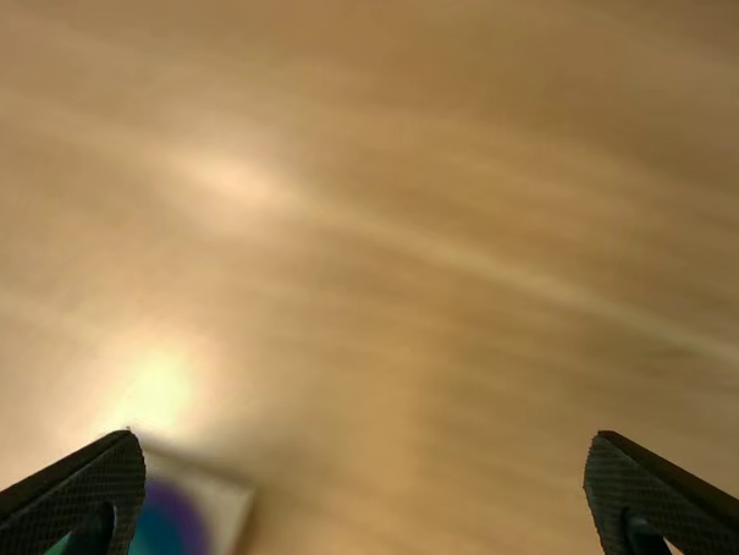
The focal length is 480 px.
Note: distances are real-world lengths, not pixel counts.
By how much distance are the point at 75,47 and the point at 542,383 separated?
353 millimetres

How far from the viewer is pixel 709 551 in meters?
0.062

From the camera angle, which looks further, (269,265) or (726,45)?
(726,45)

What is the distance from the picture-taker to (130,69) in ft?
0.970

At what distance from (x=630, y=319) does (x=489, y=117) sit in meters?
0.147

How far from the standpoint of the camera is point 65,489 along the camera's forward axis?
2.80 inches

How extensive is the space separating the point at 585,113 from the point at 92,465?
317 mm

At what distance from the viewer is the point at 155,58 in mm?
298

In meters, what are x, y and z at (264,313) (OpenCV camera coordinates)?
(-0.059, 0.020, 0.268)

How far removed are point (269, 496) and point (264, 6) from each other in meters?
0.299

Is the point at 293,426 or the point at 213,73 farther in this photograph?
the point at 213,73

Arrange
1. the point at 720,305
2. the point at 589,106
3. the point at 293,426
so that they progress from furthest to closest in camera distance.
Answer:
the point at 589,106, the point at 720,305, the point at 293,426

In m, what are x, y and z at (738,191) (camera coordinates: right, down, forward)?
(0.227, -0.053, 0.292)

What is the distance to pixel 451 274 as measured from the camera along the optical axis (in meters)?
0.276

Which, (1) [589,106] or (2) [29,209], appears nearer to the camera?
(2) [29,209]

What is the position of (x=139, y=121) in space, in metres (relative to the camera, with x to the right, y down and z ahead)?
(-0.141, -0.096, 0.289)

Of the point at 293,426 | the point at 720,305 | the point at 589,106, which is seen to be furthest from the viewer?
the point at 589,106

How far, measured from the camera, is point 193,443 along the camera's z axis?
0.252m

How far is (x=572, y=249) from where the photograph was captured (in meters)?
0.281

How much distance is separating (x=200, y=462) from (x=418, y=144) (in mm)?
220

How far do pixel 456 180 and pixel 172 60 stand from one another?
19.4cm

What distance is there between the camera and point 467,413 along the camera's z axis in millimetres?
260

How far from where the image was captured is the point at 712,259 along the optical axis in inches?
11.13
